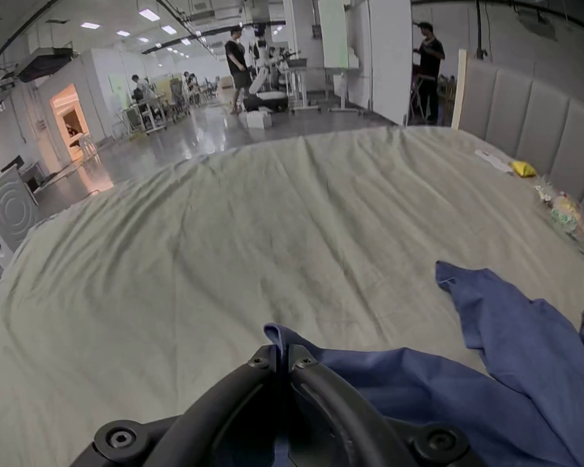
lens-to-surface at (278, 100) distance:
319.6 centimetres
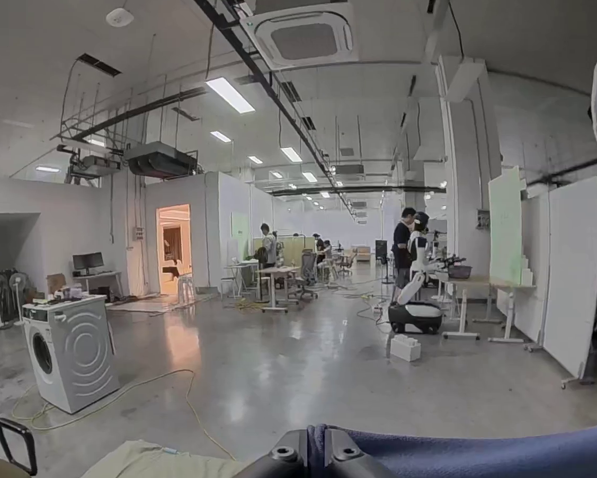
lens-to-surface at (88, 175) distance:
616.3 centimetres
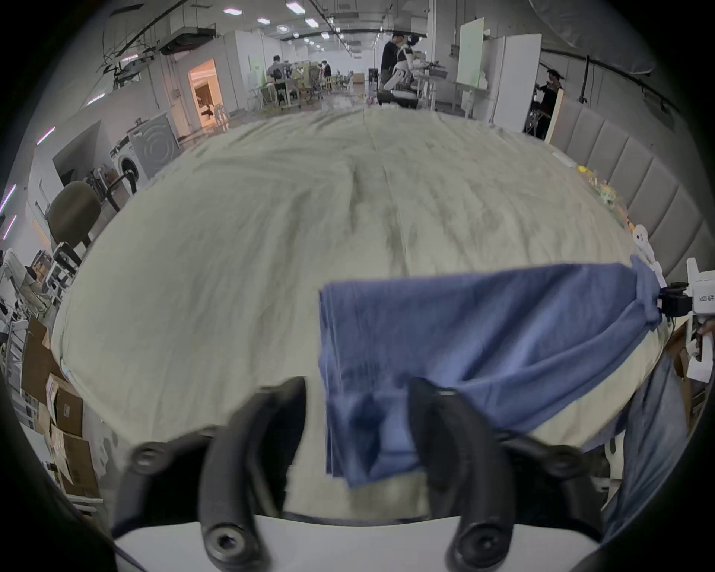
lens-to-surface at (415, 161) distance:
32.4 centimetres
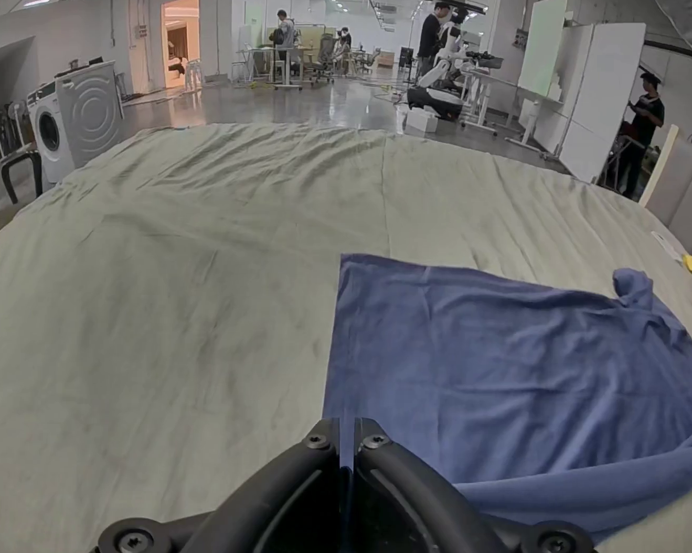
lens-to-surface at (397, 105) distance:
374.0 centimetres
